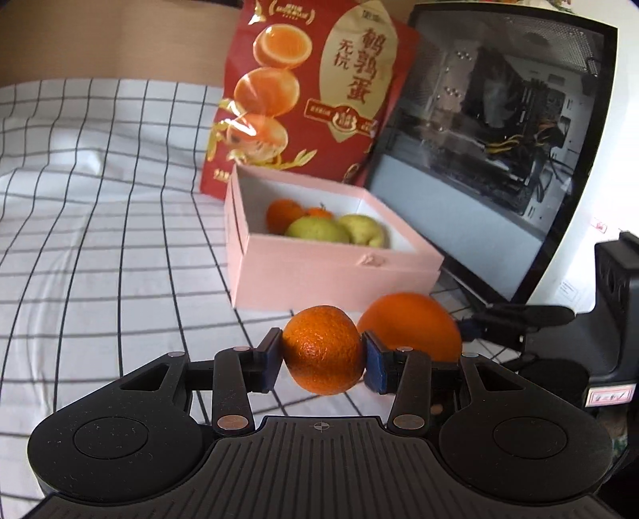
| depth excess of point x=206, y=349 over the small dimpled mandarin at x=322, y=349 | 6.7 cm |
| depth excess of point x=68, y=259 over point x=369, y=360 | 8.2 cm |
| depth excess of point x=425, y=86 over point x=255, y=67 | 10.1 cm |
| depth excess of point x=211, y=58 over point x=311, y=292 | 10.6 cm |
